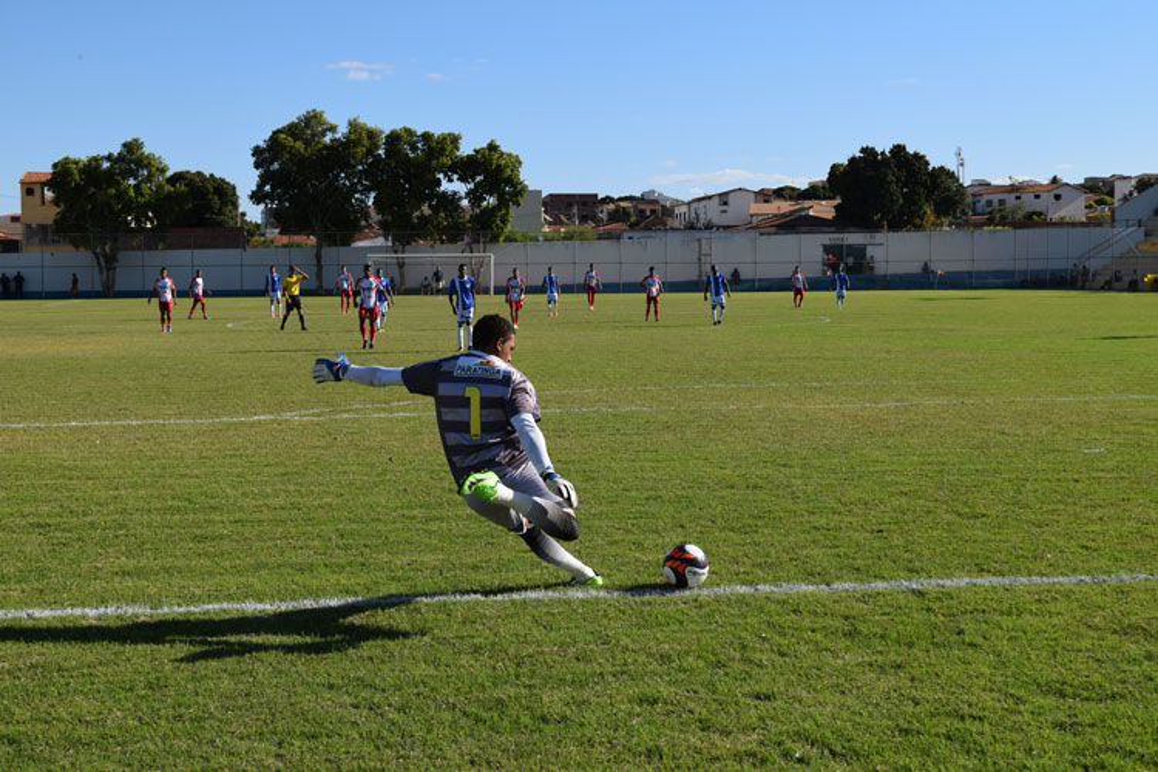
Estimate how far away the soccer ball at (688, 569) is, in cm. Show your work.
Opposite edges: (662, 566), (709, 566)
Physical size ≈ 25.8 cm
Size in the image = 709 - 662 = 47 px
Focal length ≈ 1060 px
Depth = focal length * physical size / size in the image = 1060 * 25.8 / 47 = 581.9 cm
